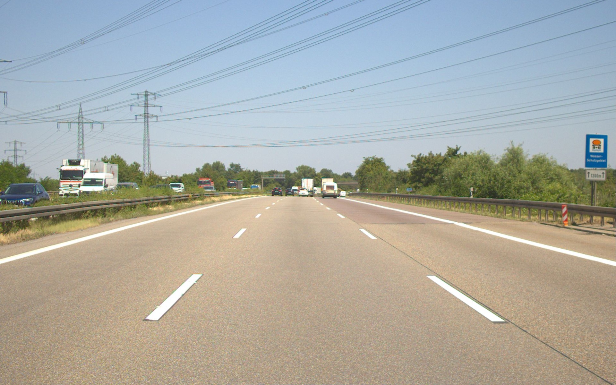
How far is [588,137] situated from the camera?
40589 mm

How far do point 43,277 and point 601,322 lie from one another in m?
8.85

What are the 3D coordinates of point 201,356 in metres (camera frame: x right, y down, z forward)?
(-0.90, 1.44, 9.50)

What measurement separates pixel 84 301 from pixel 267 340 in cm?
409

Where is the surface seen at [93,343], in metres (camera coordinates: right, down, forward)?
(-1.97, 1.42, 10.20)

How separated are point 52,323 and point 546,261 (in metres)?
11.7

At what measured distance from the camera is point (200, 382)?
830 cm

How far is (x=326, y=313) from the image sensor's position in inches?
498

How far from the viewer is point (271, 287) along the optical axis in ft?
51.6

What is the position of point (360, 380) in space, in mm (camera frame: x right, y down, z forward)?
(417, 1453, 8390)

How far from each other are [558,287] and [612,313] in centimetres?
318

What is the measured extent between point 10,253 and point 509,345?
46.9 feet

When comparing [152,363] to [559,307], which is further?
[559,307]

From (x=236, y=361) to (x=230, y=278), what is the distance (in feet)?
25.4

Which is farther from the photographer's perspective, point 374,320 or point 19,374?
point 374,320

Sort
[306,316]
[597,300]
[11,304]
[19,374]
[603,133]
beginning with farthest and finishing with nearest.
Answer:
[603,133], [597,300], [11,304], [306,316], [19,374]

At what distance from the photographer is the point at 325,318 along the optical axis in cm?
1224

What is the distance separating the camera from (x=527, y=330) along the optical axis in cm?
1134

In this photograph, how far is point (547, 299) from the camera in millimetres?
14330

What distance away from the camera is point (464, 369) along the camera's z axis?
8.92m

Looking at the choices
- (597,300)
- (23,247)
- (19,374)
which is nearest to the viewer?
(19,374)

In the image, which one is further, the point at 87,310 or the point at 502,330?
the point at 87,310

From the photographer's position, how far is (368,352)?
9.82 m
